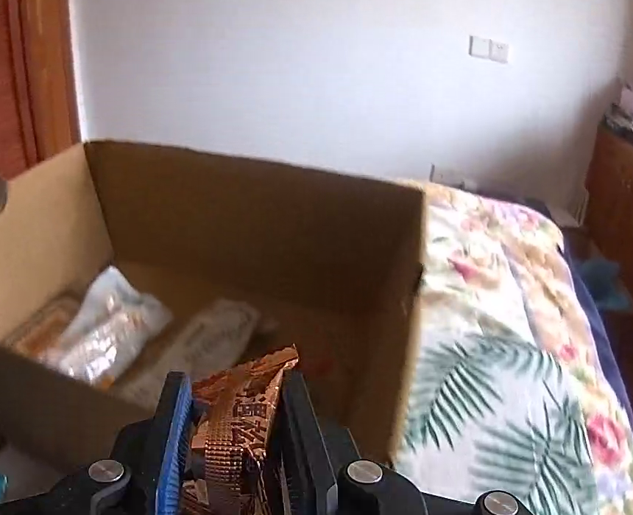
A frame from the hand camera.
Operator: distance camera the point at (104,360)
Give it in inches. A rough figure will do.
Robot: It's roughly 11 in from the lens.
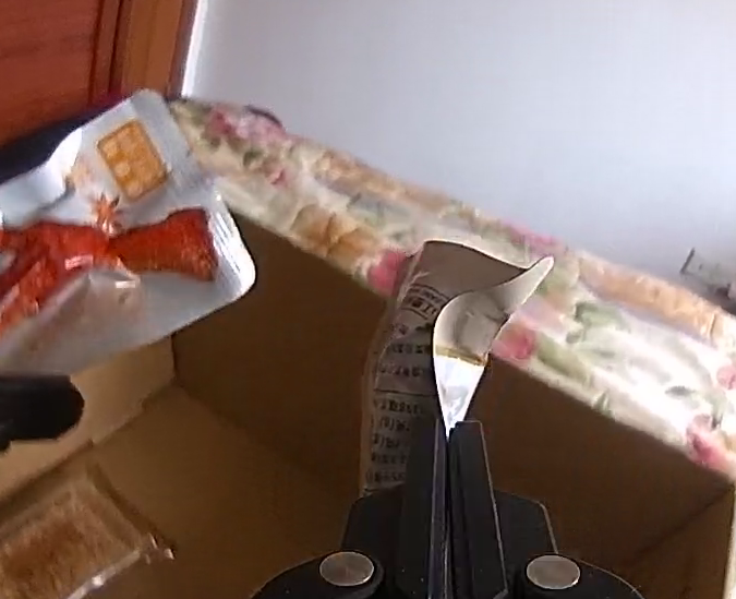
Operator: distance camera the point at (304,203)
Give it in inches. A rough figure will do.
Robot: It's roughly 43 in from the lens.
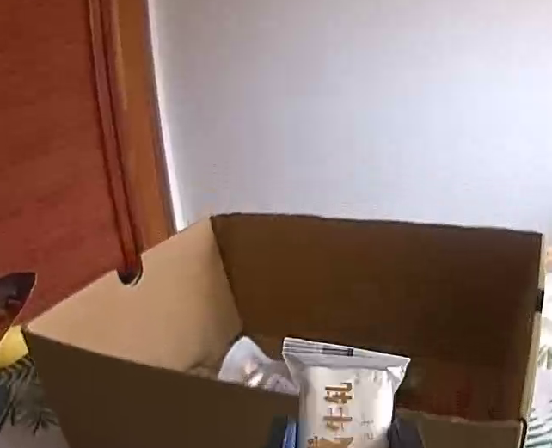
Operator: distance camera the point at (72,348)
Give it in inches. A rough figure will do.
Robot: It's roughly 11 in from the lens.
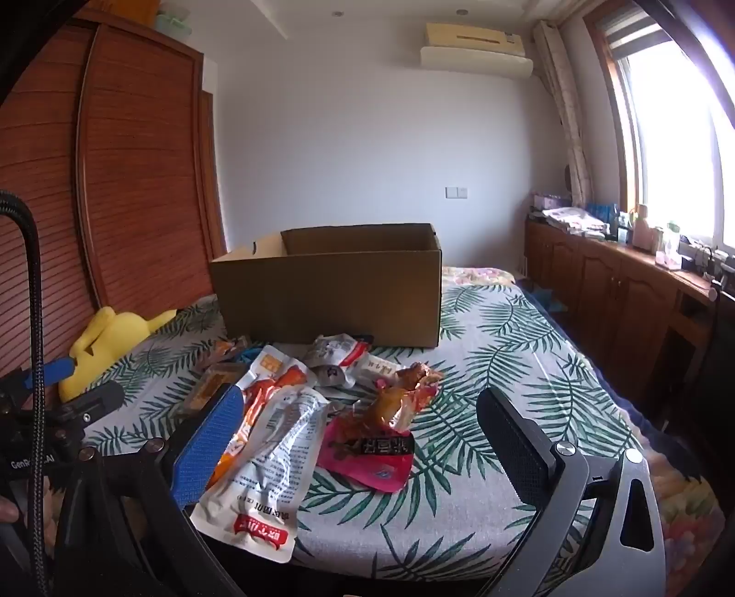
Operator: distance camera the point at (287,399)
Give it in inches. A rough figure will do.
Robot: It's roughly 10 in from the lens.
